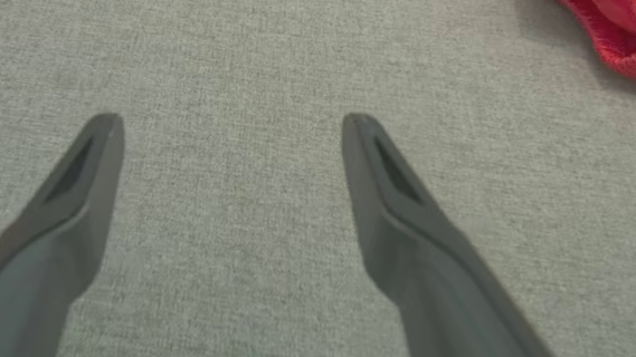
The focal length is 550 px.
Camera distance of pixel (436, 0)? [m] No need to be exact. about 0.26 meters
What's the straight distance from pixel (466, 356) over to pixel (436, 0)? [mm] about 222 millimeters
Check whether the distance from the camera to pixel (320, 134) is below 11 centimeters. no
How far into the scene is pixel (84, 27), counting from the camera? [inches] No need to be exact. about 8 inches
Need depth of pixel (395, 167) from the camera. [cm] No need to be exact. about 10 centimeters
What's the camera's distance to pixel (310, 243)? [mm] about 185 millimeters
